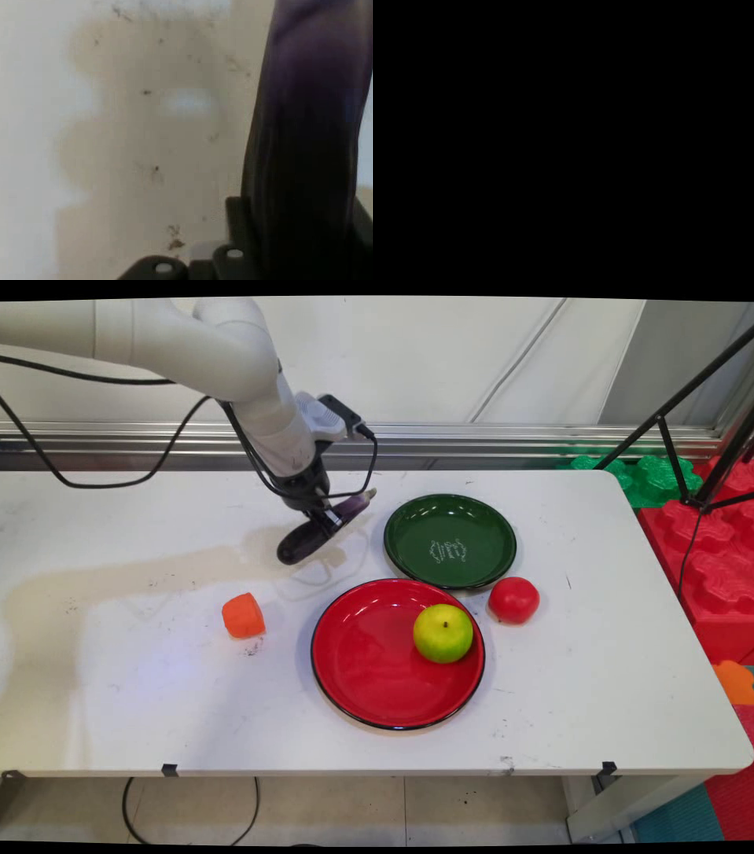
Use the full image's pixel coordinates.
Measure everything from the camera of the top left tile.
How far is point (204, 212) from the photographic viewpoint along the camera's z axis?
0.246 metres

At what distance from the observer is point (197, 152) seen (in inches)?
9.71

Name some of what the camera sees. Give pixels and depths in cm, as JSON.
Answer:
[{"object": "eggplant", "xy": [314, 123], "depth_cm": 15.5}]

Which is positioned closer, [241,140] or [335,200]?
[335,200]

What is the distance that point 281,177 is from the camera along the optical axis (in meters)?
0.158

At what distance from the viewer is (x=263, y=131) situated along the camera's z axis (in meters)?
0.162

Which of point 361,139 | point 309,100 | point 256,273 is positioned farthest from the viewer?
point 361,139

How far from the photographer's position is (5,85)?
257 millimetres

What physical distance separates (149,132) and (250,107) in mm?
41

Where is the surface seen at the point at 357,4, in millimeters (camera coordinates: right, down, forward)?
(40, -32, 151)

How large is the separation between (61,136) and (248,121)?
0.074 m

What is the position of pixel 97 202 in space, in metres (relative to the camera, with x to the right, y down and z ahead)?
(-0.035, 0.025, 0.251)

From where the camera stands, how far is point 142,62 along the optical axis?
0.250 meters

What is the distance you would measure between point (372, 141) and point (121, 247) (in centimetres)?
10.4

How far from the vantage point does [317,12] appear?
0.152 metres

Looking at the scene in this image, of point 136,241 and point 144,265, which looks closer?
point 144,265

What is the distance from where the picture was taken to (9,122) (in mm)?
257

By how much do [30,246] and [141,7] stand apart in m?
0.105
